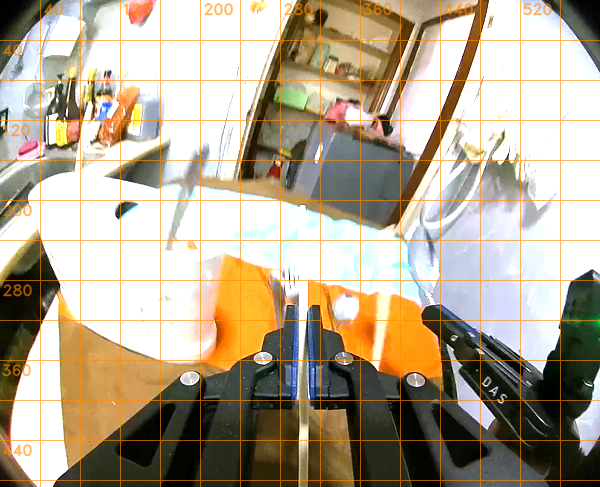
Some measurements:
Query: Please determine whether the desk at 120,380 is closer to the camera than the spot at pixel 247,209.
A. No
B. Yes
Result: B
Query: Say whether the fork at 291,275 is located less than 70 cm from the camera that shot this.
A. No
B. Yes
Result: B
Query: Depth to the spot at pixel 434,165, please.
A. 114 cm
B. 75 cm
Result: B
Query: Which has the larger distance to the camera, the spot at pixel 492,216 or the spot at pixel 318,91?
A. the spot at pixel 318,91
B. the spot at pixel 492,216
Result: A
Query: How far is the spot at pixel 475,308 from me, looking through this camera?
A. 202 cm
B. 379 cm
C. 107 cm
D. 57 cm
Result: D
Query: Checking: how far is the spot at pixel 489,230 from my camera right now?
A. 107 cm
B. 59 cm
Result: B
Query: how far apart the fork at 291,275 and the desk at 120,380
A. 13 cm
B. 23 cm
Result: B
